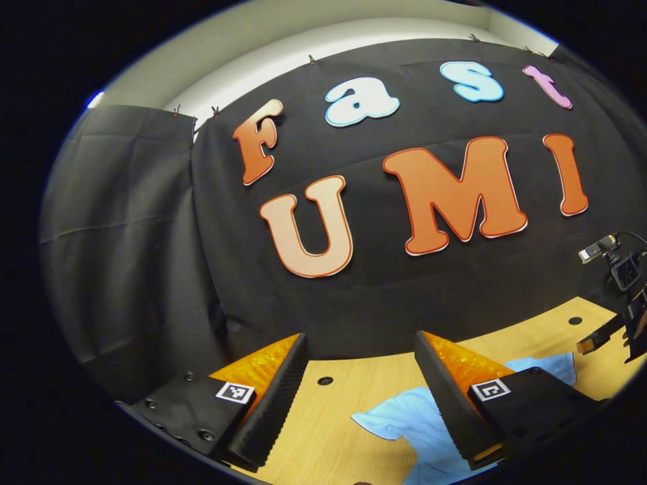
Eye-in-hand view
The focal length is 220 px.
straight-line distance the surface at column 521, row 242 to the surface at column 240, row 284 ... 93.8 cm.
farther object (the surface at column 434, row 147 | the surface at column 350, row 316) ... The surface at column 350, row 316.
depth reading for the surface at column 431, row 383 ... 8.6 cm.
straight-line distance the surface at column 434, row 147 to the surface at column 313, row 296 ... 63.2 cm.
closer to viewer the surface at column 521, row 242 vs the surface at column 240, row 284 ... The surface at column 521, row 242.
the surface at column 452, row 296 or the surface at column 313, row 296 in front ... The surface at column 452, row 296.
